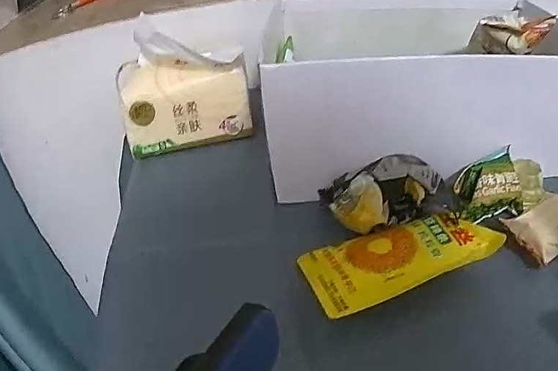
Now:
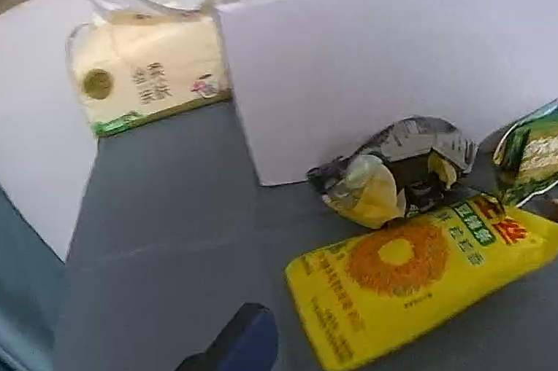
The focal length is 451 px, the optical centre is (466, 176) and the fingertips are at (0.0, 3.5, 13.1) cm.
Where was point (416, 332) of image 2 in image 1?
[392, 295]
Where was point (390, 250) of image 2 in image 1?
[376, 245]
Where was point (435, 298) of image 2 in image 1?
[406, 276]
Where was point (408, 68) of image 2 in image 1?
[394, 119]
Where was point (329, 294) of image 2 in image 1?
[332, 272]
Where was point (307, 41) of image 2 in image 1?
[321, 97]
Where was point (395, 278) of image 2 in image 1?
[379, 262]
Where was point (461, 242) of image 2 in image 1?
[426, 241]
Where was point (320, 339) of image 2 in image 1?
[324, 298]
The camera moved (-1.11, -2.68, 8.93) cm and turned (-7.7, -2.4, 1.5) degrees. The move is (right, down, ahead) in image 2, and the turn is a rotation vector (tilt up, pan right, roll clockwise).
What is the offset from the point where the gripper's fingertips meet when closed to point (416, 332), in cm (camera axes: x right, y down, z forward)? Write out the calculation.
In image 1: (392, 295)
Lens distortion: small
Corrected for the turn = (392, 295) rotated by (7.7, 2.4, -1.5) degrees = (415, 233)
Parallax in y = 233 - 332 = -99 px
Pixels from centre = 233 - 176 = 57 px
Depth = (focal length * move down - pixels from centre * move ahead) / parallax = (451 * (-2.68) - 57 * 8.93) / (-99) = (-1208.68 - 509.01) / (-99) = -1717.69 / (-99) = 17.4 cm
Right of the camera ~ -2.0 cm
Down from the camera ~ 6.3 cm
Offset = (right, down, depth) - fingertips = (-2.0, 6.3, 17.4) - (0.0, 3.5, 13.1) = (-2.0, 2.8, 4.3) cm
Between the fingers? no
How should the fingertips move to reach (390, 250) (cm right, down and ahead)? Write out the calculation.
In image 1: (376, 245)
Lens distortion: small
Corrected for the turn = (376, 245) rotated by (7.7, 2.4, -1.5) degrees = (397, 186)
Parallax in y = 186 - 250 = -64 px
Pixels from centre = 186 - 176 = 10 px
Depth = (focal length * move down - pixels from centre * move ahead) / parallax = (451 * (-2.68) - 10 * 8.93) / (-64) = (-1208.68 - 89.3) / (-64) = -1297.98 / (-64) = 20.3 cm
Right of the camera = (x - centre x) * depth / focal length = (390 - 466) * 20.3 / 451 = -3.4 cm
Down from the camera = (y - centre y) * depth / focal length = (250 - 176) * 20.3 / 451 = 3.3 cm
Offset = (right, down, depth) - fingertips = (-3.4, 3.3, 20.3) - (0.0, 3.5, 13.1) = (-3.4, -0.2, 7.2) cm
Between the fingers? no
